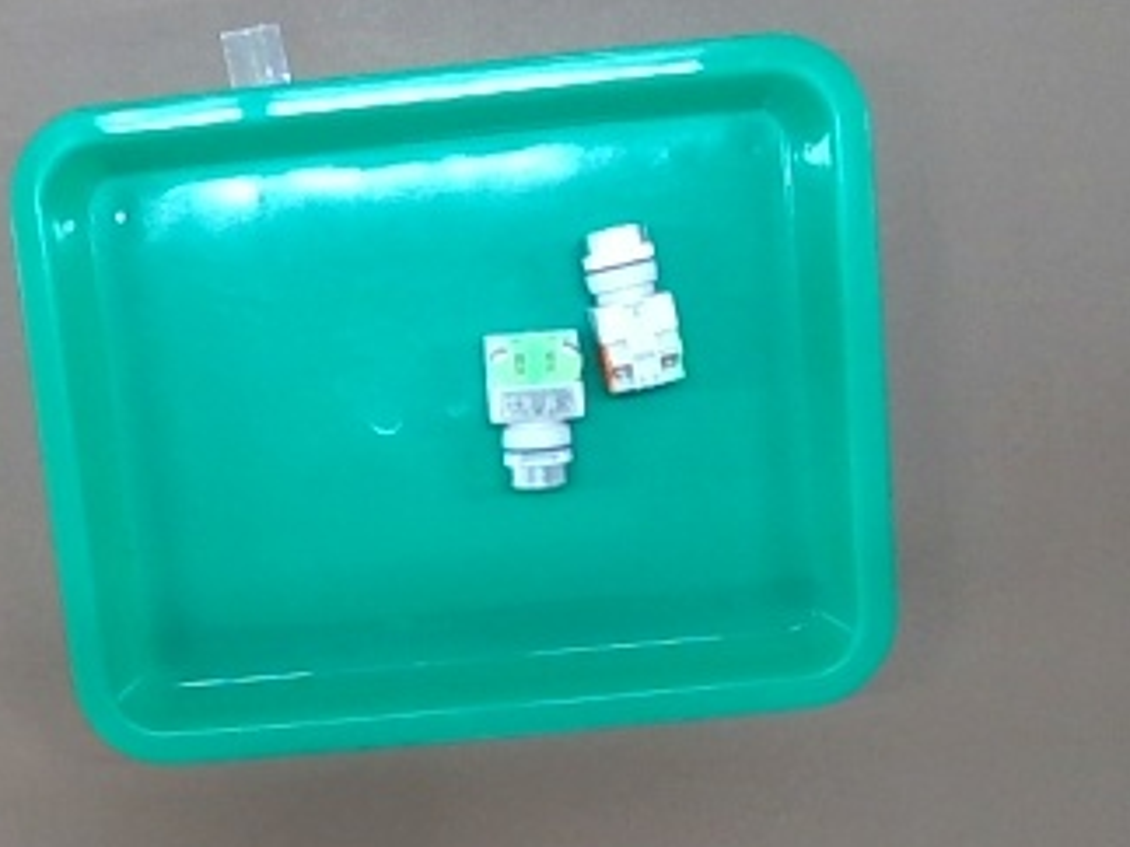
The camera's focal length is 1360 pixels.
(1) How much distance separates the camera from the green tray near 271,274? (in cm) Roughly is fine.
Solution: about 55 centimetres
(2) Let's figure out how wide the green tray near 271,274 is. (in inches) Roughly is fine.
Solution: about 13 inches
